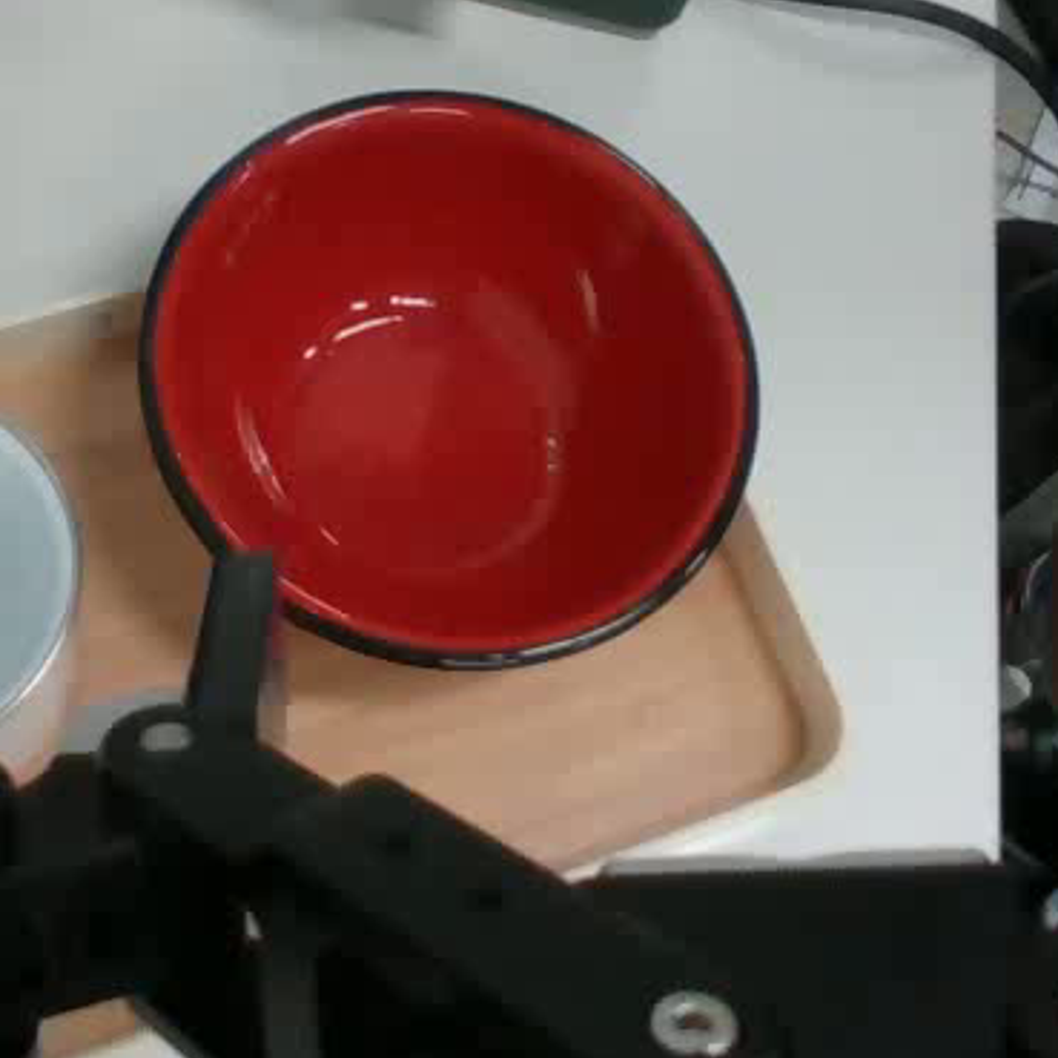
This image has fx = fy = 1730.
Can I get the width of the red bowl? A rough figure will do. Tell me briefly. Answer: roughly 155mm
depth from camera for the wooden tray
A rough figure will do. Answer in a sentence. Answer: It's about 477mm away.
